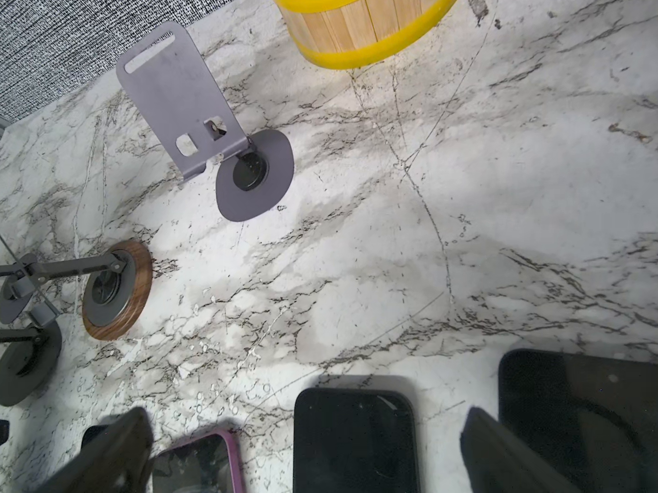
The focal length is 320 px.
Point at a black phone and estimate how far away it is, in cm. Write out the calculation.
Pixel: (355, 465)
Endpoints: (293, 464), (418, 464)
Size in the image = 418 - 293 = 125 px
Real size ≈ 7.2 cm
Distance from the camera = focal length · real size / size in the image = 320 · 7.2 / 125 = 18.4 cm
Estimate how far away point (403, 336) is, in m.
0.193
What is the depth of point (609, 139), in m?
0.176
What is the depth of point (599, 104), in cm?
18.3
